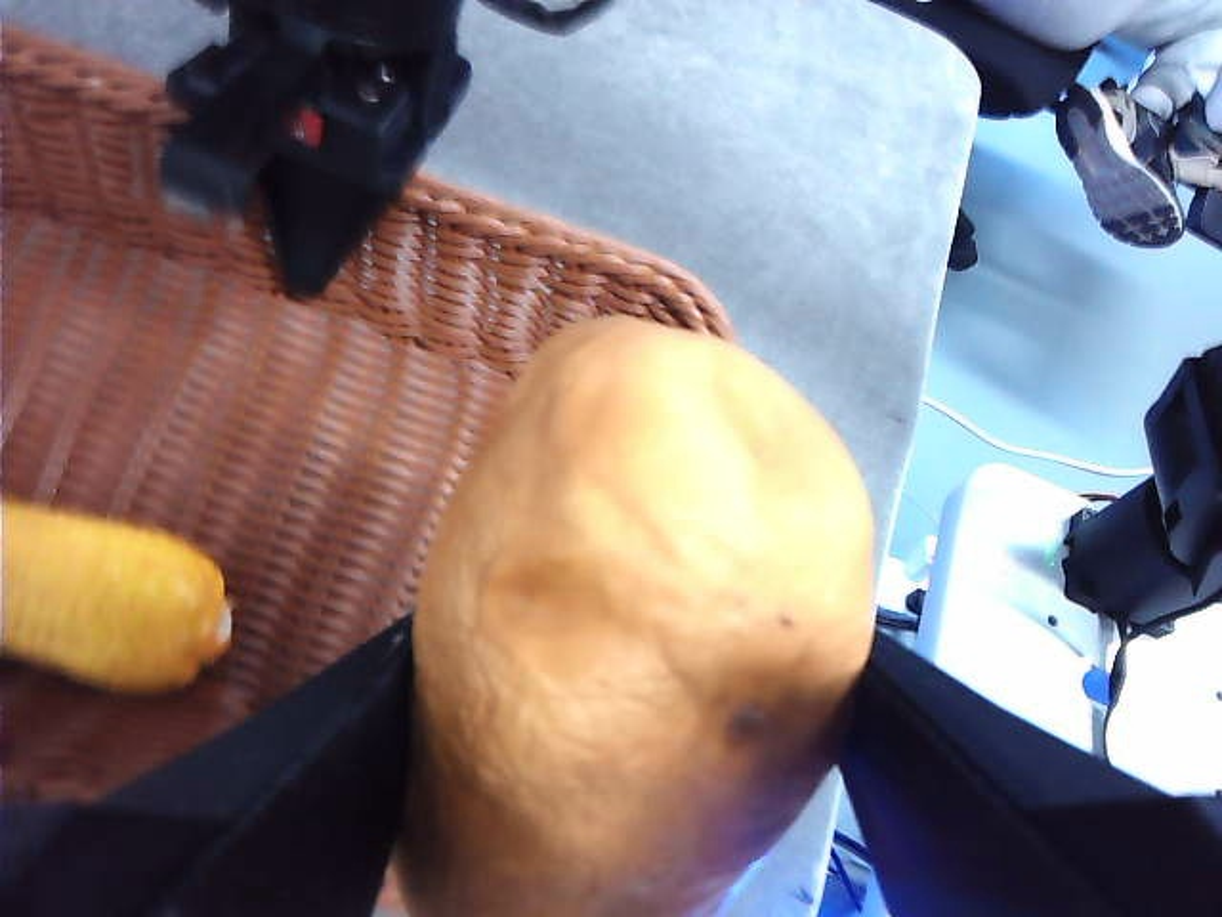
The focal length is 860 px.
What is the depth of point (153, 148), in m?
0.313
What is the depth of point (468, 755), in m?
0.110
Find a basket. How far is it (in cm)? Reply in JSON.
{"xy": [273, 428], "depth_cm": 34.3}
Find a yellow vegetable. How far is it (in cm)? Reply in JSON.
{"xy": [646, 610], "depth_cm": 10.0}
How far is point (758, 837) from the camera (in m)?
0.119
